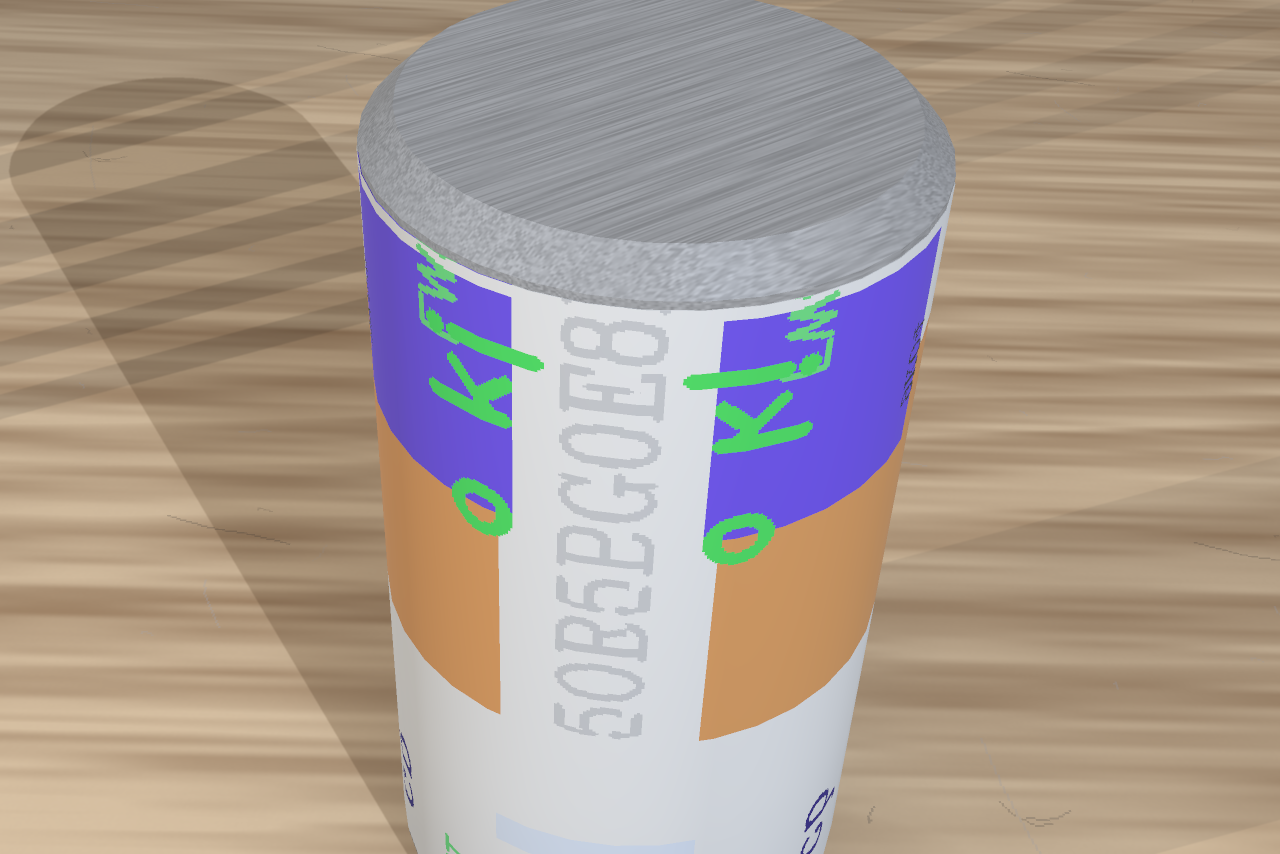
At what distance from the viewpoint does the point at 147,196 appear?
0.386 metres

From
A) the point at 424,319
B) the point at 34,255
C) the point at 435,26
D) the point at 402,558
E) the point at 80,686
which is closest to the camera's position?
the point at 424,319

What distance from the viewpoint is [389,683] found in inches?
10.69

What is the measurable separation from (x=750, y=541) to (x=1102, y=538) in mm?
150

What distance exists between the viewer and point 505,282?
0.158m

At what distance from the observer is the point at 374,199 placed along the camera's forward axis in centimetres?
16.9

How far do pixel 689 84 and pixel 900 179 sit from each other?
0.028 meters

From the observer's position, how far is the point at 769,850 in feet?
0.721

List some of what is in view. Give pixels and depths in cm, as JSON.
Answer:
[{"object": "can", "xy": [640, 413], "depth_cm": 16.3}]

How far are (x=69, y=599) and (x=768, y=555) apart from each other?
154 mm

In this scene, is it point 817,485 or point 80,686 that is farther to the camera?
point 80,686

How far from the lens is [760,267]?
0.157m

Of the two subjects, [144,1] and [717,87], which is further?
[144,1]

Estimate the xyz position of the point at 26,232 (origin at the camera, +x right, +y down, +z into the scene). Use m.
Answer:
(-0.140, -0.044, 0.371)

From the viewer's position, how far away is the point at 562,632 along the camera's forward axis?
0.608ft

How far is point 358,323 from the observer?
0.350 metres

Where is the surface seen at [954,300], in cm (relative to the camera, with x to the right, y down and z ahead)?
(7.1, -2.9, 36.7)
